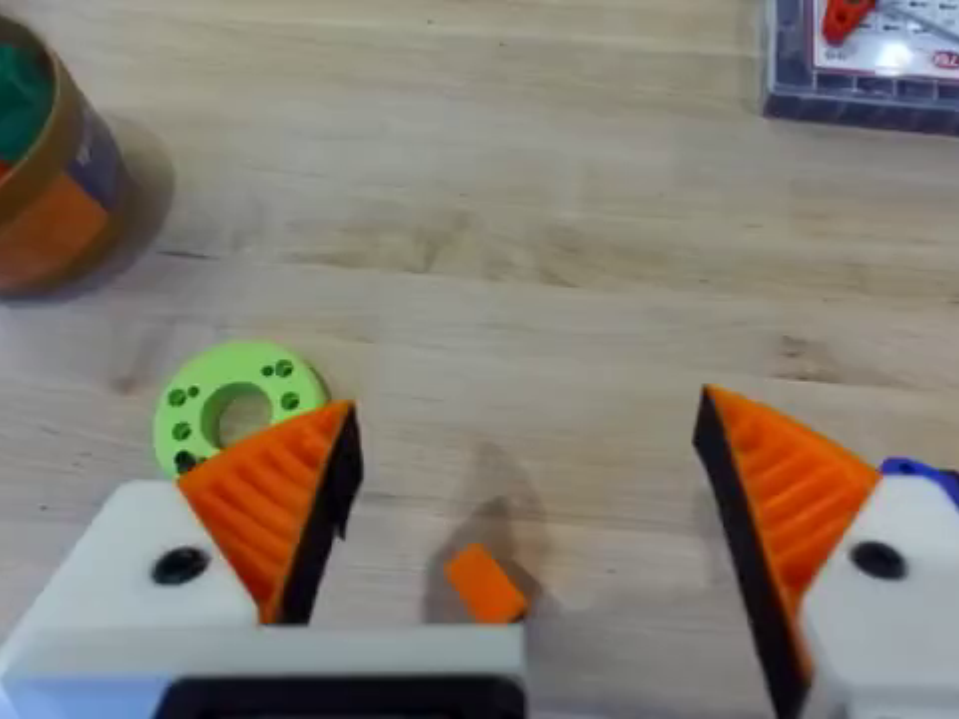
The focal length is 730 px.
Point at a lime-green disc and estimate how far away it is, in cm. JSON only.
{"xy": [238, 368], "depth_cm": 39.3}
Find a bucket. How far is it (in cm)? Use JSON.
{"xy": [24, 238], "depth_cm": 37.3}
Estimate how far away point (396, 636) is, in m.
0.10
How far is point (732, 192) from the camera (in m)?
0.45
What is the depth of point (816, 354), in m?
0.41
